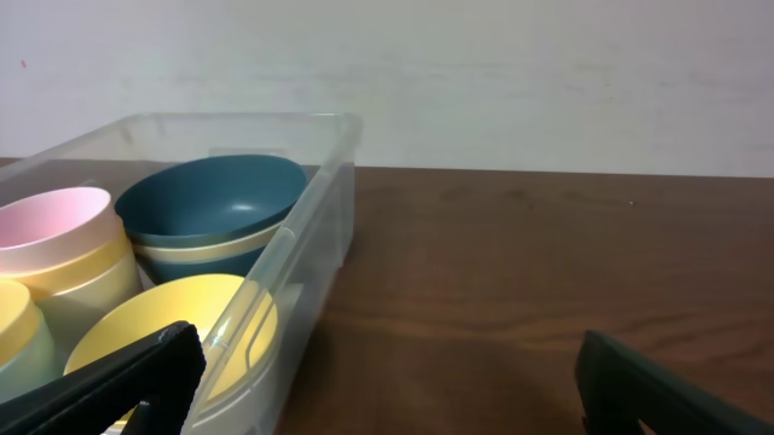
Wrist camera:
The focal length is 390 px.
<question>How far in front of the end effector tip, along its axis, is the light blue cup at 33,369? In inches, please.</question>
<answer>It's 3.2 in.</answer>
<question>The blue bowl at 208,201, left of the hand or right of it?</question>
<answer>Left, judging by the image.</answer>
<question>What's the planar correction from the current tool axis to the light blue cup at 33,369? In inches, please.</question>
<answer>Go 7.3 in left and 3.5 in down.</answer>
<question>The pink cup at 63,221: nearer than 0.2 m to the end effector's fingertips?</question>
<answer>no</answer>
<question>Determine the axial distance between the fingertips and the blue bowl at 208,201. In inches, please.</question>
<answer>It's 11.5 in.</answer>
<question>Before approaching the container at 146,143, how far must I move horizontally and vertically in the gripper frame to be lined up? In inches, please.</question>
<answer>Shift 10.4 in left and 1.4 in down.</answer>
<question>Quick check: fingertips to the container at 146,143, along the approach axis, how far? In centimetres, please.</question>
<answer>Around 35.3 cm to go.</answer>
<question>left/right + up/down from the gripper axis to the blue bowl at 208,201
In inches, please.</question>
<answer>It's 7.0 in left and 3.1 in down.</answer>
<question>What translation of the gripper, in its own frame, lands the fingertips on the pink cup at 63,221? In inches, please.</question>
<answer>It's 8.2 in left, 1.5 in down and 6.1 in forward.</answer>
